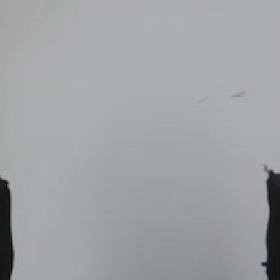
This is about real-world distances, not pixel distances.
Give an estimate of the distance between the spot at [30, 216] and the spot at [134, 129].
10.4 cm or so.

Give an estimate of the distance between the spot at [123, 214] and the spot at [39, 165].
Straight line: 7.6 cm.

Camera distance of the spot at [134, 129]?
Estimated at 40.4 cm.

